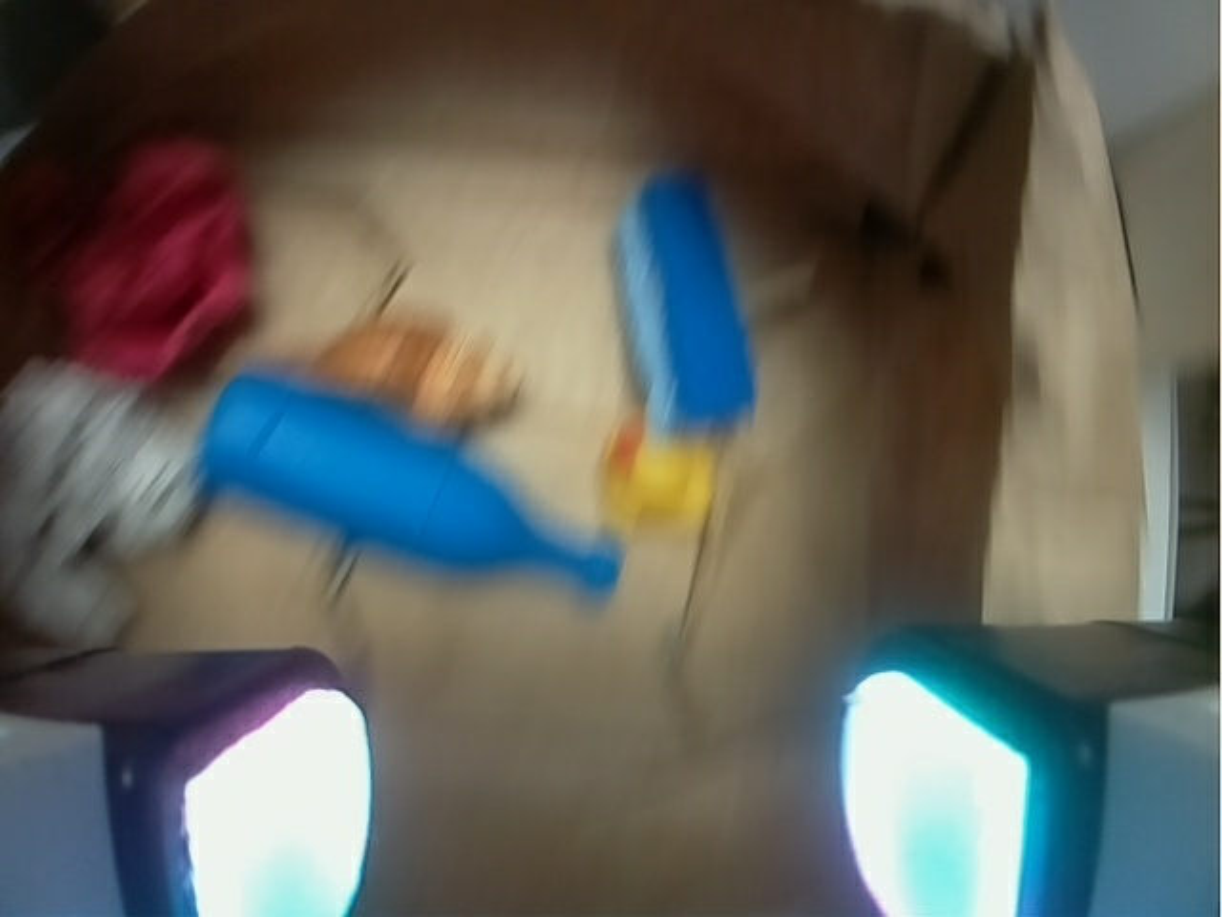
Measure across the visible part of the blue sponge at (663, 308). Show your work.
True span ~ 3.2 cm
Endpoints: (624, 317), (736, 293)
Span in the image = sqrt((736 - 624)**2 + (317 - 293)**2) = 115 px
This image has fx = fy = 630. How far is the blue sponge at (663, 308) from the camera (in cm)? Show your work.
Distance from the camera = focal length * true span / span in the image = 630 * 3.2 / 115 = 17.5 cm
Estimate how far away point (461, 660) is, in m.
0.180
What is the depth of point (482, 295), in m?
0.188
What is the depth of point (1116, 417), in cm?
9.9
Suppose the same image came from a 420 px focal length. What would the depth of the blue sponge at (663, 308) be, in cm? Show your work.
Distance from the camera = focal length * true span / span in the image = 420 * 3.2 / 115 = 11.7 cm
